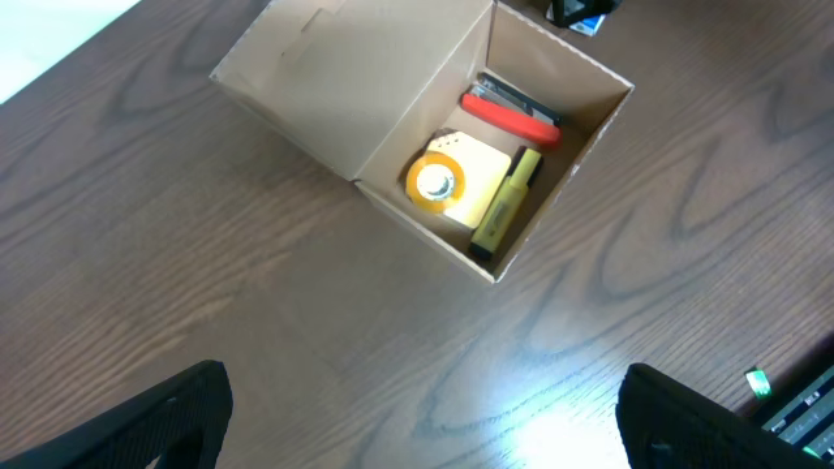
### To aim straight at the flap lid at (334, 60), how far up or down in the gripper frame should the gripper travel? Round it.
5 cm up

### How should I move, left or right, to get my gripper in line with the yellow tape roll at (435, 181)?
right

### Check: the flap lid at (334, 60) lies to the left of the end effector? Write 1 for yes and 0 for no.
1

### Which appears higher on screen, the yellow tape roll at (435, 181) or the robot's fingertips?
the yellow tape roll at (435, 181)

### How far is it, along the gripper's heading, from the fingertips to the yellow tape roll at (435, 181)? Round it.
31 cm

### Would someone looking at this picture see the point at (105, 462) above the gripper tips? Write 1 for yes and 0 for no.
0

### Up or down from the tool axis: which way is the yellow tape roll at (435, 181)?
down

